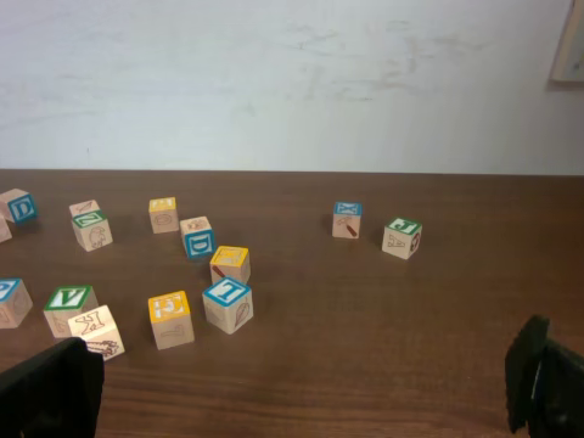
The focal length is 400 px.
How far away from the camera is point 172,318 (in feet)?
1.011

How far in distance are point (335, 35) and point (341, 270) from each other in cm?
32.9

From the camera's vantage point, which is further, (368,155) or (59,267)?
(368,155)

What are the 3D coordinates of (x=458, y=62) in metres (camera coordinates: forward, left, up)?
(0.549, -0.231, 0.217)

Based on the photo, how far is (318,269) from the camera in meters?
0.413

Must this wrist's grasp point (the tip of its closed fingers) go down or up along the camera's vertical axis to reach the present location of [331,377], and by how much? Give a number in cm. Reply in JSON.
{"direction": "down", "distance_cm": 8.4}

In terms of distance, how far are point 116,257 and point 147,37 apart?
1.048 ft

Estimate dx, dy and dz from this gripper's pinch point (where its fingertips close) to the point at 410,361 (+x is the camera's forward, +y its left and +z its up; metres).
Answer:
(0.213, -0.094, -0.077)

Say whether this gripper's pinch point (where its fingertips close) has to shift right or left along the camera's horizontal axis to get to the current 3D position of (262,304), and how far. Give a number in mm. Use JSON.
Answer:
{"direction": "left", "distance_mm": 25}

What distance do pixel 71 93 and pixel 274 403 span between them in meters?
0.554

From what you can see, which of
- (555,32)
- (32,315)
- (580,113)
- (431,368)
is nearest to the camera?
(431,368)

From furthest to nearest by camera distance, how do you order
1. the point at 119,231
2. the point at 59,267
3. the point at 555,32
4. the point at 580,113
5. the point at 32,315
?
the point at 580,113 > the point at 555,32 > the point at 119,231 > the point at 59,267 > the point at 32,315

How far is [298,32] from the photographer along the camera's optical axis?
537mm

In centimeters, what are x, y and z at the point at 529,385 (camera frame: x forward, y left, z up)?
(8.5, -5.1, -3.6)

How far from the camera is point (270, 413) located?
0.882 ft

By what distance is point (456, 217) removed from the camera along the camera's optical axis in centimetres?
51.0

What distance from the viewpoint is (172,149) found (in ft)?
2.070

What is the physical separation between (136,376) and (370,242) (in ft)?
0.917

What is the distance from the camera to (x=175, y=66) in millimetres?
565

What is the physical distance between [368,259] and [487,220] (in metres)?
0.184

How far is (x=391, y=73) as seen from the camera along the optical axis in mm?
560

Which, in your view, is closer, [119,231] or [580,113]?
[119,231]

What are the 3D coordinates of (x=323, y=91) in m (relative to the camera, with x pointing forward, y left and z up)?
(0.576, -0.045, 0.185)

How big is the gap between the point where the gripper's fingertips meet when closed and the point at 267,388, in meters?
0.212

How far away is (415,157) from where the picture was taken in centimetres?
62.3

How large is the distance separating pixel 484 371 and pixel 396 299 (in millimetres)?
95

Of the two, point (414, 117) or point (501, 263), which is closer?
point (501, 263)
